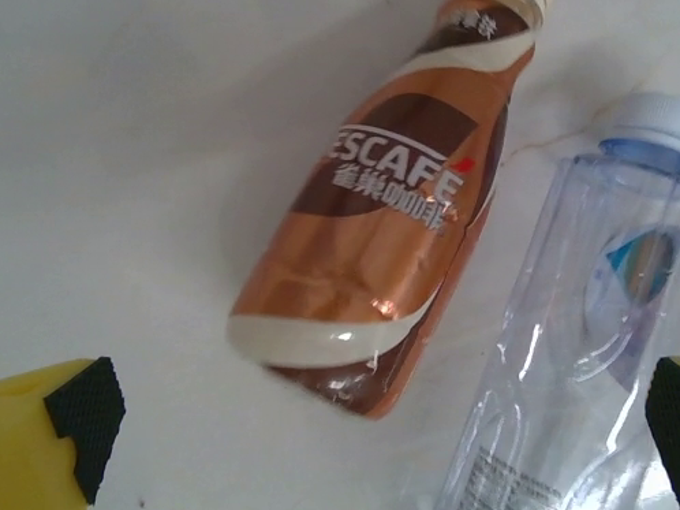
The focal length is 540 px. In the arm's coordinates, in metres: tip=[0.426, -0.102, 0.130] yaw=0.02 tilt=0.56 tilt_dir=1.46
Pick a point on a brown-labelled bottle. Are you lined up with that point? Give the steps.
Brown-labelled bottle: pixel (392, 241)
Going straight down, the gripper lands at: (366, 338)
Gap right in the image: about 0.008 m
Gap up in the image: about 0.026 m
Image right, in the arm's axes = (cos(yaw), sin(yaw)) = (cos(0.02), sin(0.02)) = (1.000, 0.020)
Image up, in the arm's axes = (-sin(yaw), cos(yaw)) = (-0.020, 1.000)
Move = gap right * image right + gap up * image up = 0.008 * (1.000, 0.020) + 0.026 * (-0.020, 1.000) = (0.007, 0.026) m
Target = tip + move = (0.426, -0.102) + (0.007, 0.026) = (0.433, -0.076) m
Distance to move = sqrt(0.007^2 + 0.026^2) = 0.027 m
Lined up (within 0.02 m)? 0.027 >= 0.02, so no
